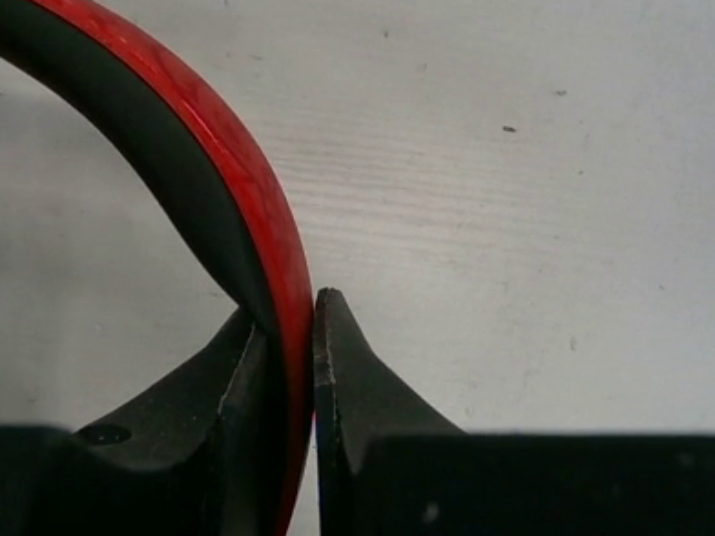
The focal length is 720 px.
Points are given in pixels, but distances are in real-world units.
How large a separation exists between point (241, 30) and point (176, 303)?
91 mm

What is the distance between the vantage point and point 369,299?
0.232 metres

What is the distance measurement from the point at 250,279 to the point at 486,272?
0.136 m

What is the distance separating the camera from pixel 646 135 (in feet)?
0.796

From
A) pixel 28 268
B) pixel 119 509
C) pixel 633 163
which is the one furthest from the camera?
pixel 633 163

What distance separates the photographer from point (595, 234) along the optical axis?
0.789ft

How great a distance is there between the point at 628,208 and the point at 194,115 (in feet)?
0.577

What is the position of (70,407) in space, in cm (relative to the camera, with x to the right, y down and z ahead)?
(-9.0, 4.4, 22.2)

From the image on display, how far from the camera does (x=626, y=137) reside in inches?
9.52

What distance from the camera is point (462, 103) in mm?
236

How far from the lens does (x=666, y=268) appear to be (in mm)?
243

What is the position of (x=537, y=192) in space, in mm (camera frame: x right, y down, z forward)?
(59, -25, 238)

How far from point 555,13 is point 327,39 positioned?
0.078 m

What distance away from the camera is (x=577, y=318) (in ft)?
0.786

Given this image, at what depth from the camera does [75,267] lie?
0.223 meters

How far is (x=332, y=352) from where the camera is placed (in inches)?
4.47

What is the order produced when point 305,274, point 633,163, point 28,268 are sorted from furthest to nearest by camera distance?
point 633,163, point 28,268, point 305,274

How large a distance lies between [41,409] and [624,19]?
0.231 metres

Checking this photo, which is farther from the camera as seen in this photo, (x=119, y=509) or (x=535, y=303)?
(x=535, y=303)

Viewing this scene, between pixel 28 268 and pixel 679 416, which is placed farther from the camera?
pixel 679 416

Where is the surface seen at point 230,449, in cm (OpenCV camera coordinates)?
(-1.5, 2.1, 8.3)

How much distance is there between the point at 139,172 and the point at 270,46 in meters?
0.129

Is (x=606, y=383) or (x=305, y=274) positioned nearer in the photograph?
(x=305, y=274)
